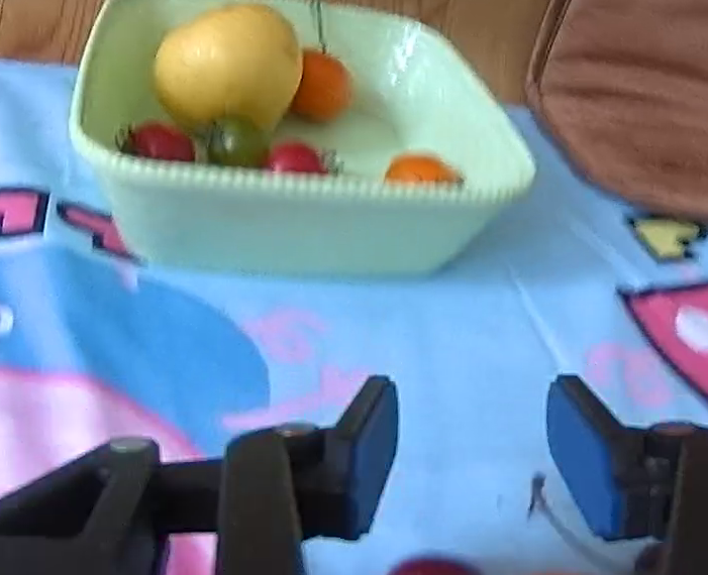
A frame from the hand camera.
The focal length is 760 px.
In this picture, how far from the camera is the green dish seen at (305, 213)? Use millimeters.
Approx. 251mm.

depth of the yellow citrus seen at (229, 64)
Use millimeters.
Approx. 301mm.

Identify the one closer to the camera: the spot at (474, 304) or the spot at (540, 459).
The spot at (540, 459).

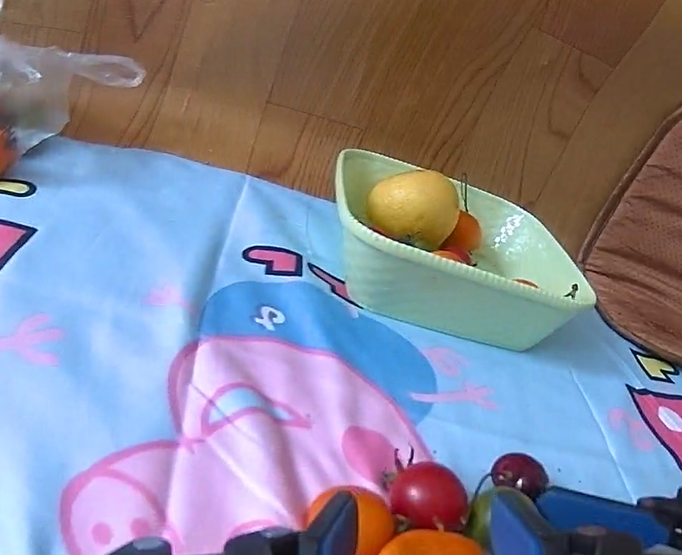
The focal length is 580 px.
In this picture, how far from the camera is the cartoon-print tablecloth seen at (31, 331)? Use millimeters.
Approx. 243mm.

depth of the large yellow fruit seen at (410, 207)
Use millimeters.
Approx. 395mm.

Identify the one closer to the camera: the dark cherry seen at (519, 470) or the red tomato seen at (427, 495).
The red tomato.

